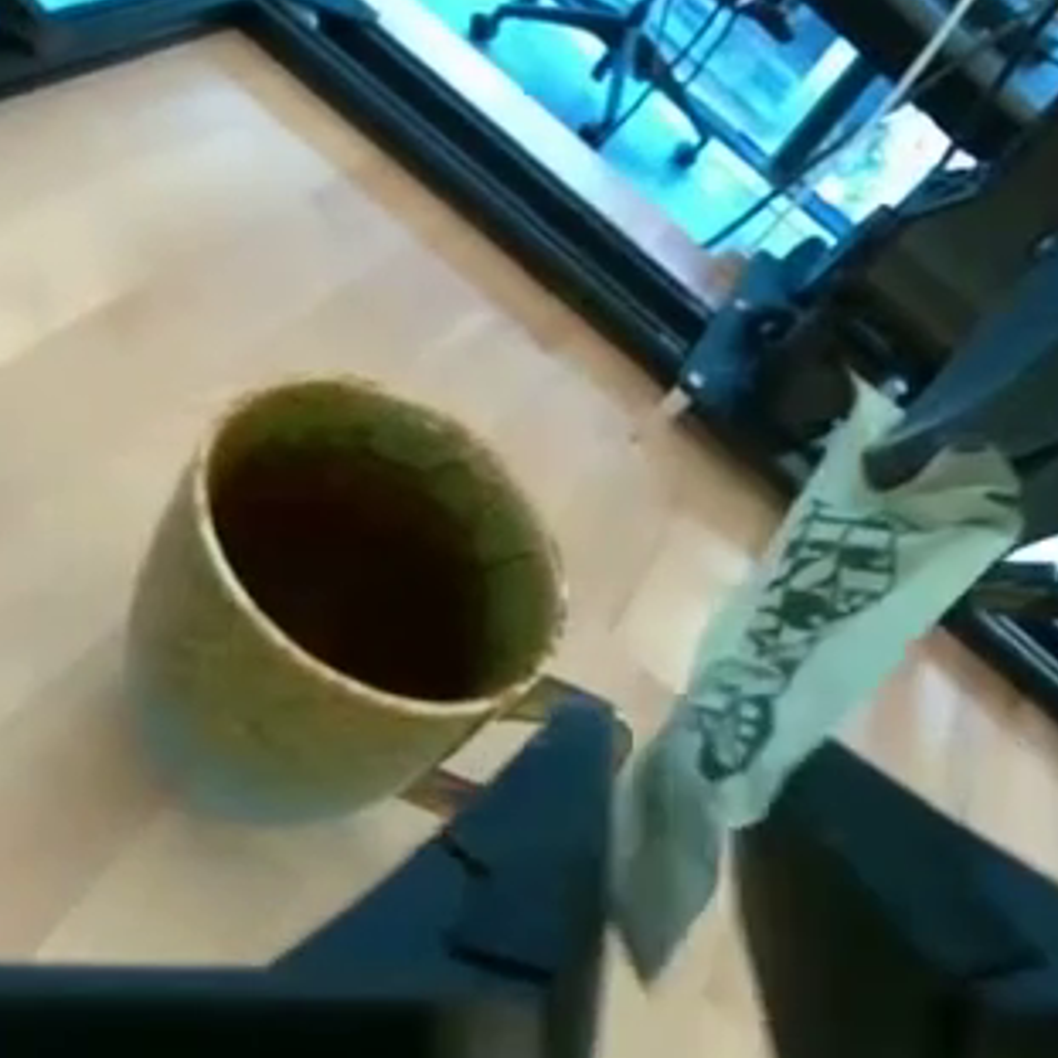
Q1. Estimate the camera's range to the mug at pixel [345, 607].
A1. ~0.34 meters.

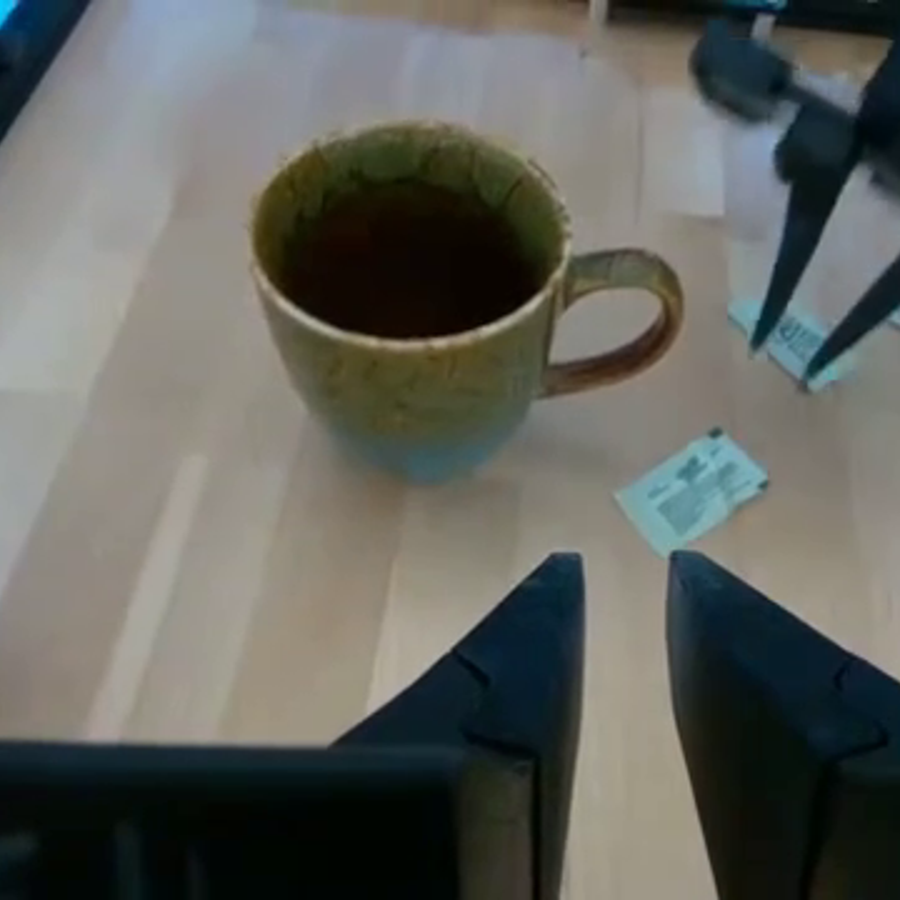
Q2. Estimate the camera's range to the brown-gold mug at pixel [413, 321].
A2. ~0.34 meters.

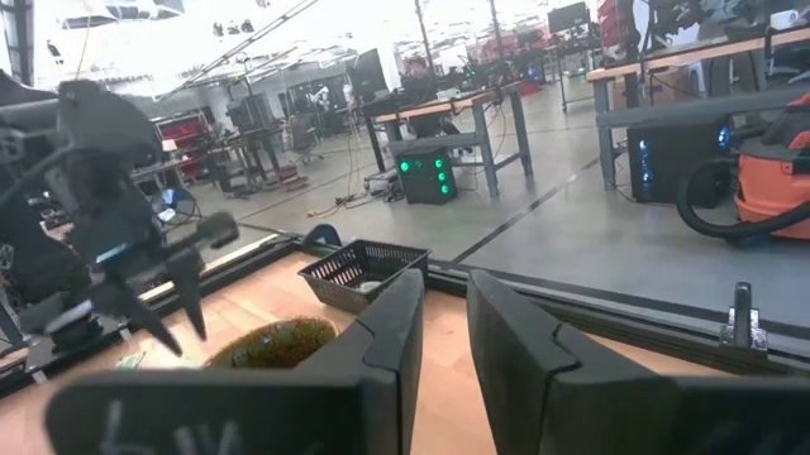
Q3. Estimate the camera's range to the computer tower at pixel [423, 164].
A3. ~3.83 meters.

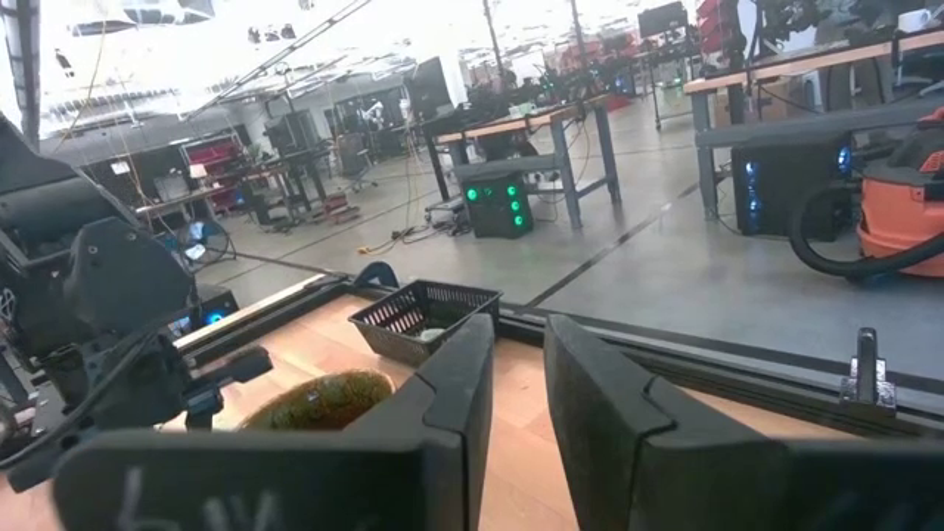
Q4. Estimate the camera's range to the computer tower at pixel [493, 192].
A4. ~3.84 meters.

